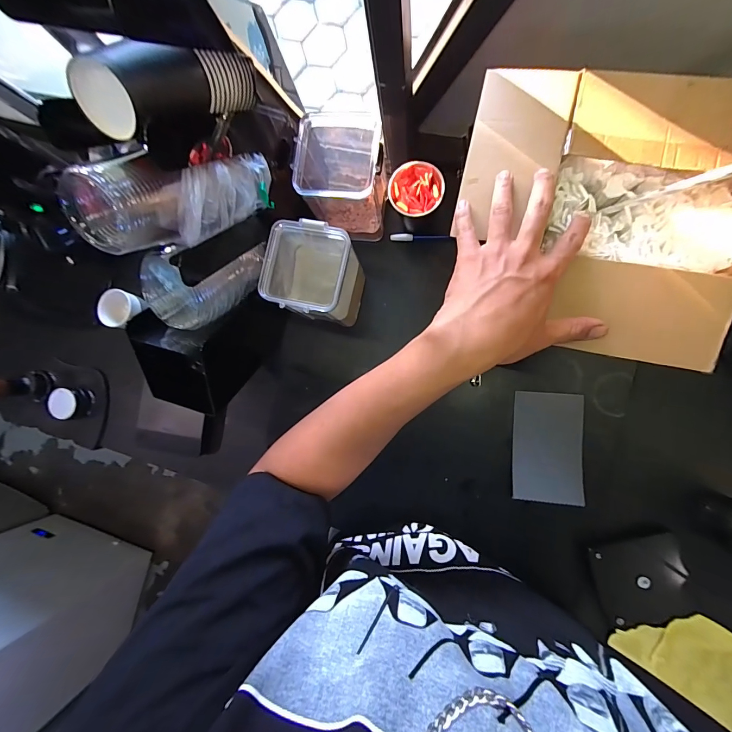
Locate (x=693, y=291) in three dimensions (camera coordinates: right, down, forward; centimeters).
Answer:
(28.2, -6.4, 30.0)

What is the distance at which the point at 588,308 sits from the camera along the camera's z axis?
0.318m

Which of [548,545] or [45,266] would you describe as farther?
[45,266]

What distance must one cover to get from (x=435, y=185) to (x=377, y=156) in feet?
0.322

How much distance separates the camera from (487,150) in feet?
1.090

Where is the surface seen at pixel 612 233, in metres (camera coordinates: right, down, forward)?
(0.233, -0.126, 0.329)

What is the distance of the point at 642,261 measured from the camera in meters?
0.321

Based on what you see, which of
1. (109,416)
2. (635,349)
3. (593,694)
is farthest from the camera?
(109,416)

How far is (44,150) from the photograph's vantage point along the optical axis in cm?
58.6

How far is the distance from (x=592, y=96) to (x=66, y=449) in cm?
218.9

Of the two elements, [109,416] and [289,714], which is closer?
[289,714]

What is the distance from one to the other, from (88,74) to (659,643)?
92.2cm

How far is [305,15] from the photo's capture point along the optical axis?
177.1 centimetres

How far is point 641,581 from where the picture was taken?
49.9 cm

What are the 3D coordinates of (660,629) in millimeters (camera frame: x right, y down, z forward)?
(429, 383, 507)

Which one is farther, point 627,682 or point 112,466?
point 112,466

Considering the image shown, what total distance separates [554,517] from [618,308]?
36.8cm

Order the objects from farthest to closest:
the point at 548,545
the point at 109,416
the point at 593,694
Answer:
the point at 109,416 > the point at 548,545 > the point at 593,694

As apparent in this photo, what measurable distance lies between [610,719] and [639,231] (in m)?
0.369

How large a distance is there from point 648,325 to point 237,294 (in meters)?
0.443

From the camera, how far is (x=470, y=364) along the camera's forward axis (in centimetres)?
26.2

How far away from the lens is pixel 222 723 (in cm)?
16.8

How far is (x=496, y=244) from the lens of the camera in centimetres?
29.1
